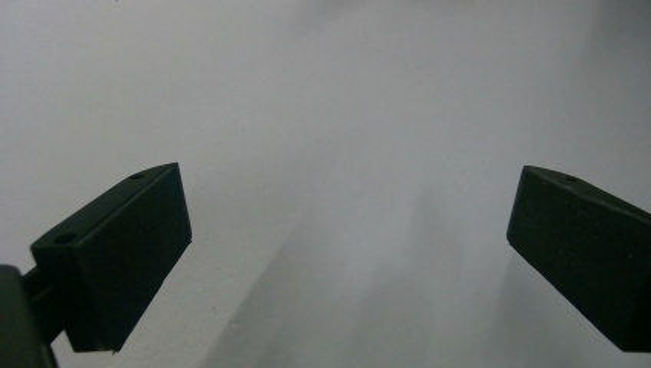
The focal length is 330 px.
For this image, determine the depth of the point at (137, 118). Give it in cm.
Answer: roughly 18.9 cm
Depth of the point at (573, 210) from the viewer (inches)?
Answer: roughly 2.7 in
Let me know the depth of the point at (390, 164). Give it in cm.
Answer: roughly 15.6 cm
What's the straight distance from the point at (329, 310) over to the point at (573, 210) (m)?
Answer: roughly 0.082 m
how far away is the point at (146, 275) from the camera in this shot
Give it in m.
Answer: roughly 0.077 m
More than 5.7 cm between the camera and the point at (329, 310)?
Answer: yep
